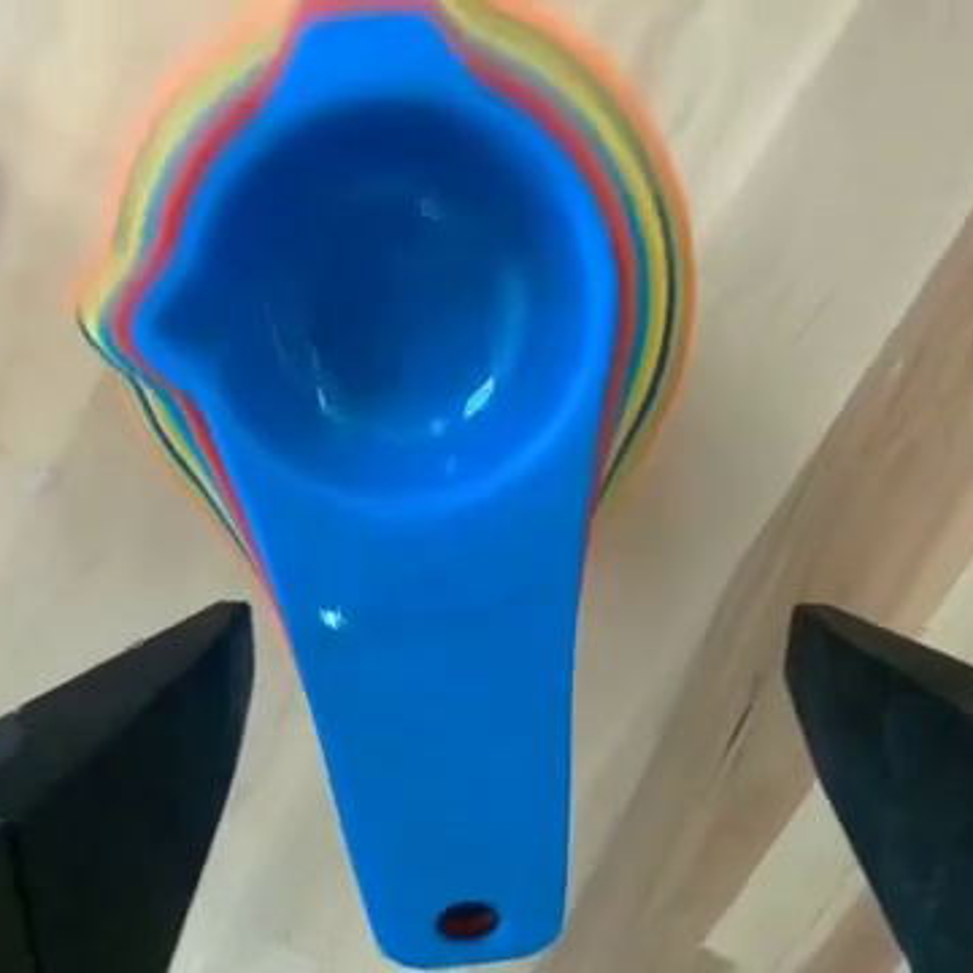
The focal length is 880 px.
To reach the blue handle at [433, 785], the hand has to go left.
